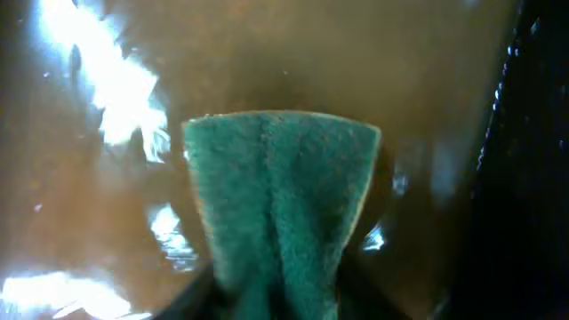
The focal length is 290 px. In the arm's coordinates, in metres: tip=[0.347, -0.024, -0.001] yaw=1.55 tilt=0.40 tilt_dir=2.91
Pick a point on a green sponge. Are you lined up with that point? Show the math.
Green sponge: pixel (280, 196)
Spot straight below the gripper: (282, 263)
Error right in the image ≈ -0.001 m
Error up in the image ≈ 0.024 m
Image right, in the arm's axes = (cos(yaw), sin(yaw)) = (cos(1.55), sin(1.55)) = (0.021, 1.000)
Image up, in the arm's axes = (-sin(yaw), cos(yaw)) = (-1.000, 0.021)
Move = error right × image right + error up × image up = -0.001 × (0.021, 1.000) + 0.024 × (-1.000, 0.021) = (-0.024, 0.000) m
Goal = tip + move = (0.347, -0.024) + (-0.024, 0.000) = (0.323, -0.024) m
Distance to move = √((-0.024)² + 0.000²) = 0.024 m
Lined up (within 0.02 m)? 0.024 ≥ 0.02, so no
